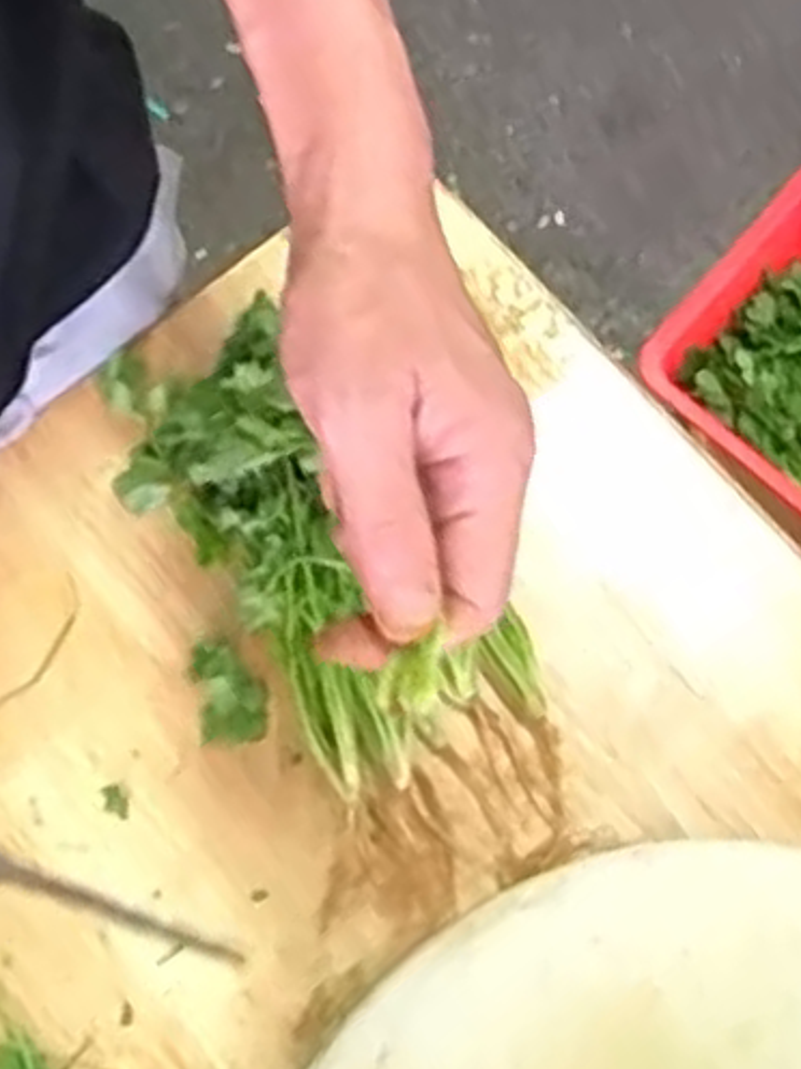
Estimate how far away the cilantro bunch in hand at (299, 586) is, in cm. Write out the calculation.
Opposite edges: (235, 326), (407, 790)
True size ~ 20.7 cm
Size in the image = sqrt((407 - 235)**2 + (790 - 326)**2) = 495 px
Focal length ~ 1320 px
Depth = focal length * true size / size in the image = 1320 * 20.7 / 495 = 55.2 cm
